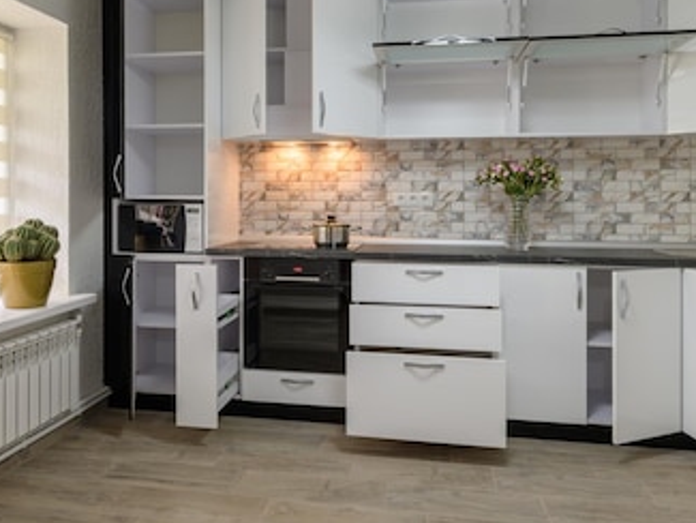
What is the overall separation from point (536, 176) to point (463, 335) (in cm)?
96

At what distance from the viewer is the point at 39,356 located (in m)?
2.66

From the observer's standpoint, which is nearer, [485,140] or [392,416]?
[392,416]

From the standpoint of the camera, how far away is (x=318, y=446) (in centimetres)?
290

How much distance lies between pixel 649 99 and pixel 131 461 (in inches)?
119

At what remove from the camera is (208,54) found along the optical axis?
3032 millimetres

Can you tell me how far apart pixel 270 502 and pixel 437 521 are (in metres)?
0.61

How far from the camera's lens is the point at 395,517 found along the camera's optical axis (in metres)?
2.31

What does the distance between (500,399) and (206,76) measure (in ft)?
6.76

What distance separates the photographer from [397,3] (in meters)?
3.26

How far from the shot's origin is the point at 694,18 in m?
2.90

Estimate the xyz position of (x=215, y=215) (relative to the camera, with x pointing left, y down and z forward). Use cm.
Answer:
(71, -25, 321)

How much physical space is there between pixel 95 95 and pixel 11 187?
0.64 meters

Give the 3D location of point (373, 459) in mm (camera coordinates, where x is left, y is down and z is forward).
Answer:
(-103, 852, 2790)

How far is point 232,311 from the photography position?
318cm

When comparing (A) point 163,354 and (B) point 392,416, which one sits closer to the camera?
(B) point 392,416

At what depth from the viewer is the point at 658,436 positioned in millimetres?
2900

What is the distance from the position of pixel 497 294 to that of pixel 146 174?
197 cm

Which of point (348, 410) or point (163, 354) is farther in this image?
point (163, 354)

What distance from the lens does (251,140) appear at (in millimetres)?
3358

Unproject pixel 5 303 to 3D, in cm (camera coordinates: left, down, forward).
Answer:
(145, 17, 255)
